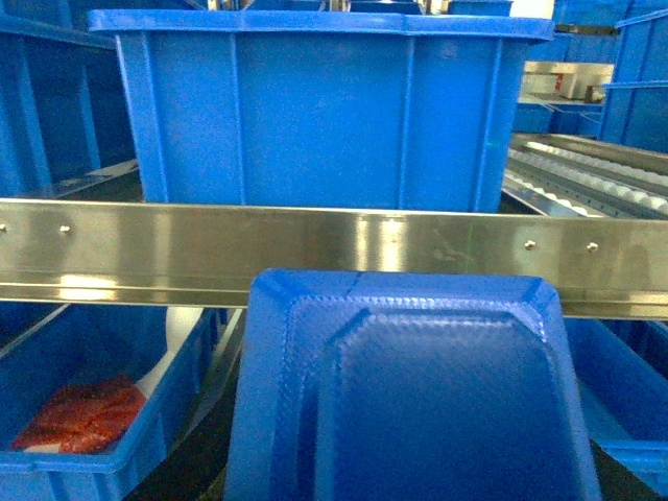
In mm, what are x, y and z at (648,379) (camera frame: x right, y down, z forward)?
(598, 231, 822)

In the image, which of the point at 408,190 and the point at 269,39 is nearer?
the point at 269,39

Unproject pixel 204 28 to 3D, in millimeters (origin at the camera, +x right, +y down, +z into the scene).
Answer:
(-100, -167, 300)

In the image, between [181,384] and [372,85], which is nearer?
[372,85]

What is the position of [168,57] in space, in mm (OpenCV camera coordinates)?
(-131, -153, 313)

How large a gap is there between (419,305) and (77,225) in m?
0.358

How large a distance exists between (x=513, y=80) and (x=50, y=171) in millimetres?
430

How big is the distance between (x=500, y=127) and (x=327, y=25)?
15.5cm

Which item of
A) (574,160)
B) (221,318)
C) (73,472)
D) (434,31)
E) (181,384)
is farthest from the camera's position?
(221,318)

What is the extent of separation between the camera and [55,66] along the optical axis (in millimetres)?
412

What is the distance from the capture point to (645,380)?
2.726 feet

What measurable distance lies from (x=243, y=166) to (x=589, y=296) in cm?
32.8

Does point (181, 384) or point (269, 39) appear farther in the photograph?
point (181, 384)

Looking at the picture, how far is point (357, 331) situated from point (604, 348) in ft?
3.578

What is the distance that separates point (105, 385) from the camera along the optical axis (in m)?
0.918

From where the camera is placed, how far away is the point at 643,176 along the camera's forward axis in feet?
2.563

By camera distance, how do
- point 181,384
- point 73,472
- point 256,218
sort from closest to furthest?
point 256,218 → point 73,472 → point 181,384

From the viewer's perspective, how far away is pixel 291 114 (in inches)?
12.96

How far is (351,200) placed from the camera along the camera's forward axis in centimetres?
35.8

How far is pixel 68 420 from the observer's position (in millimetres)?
798

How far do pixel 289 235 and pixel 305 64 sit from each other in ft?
0.435

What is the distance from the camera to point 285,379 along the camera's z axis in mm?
68

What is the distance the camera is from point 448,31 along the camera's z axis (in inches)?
11.80
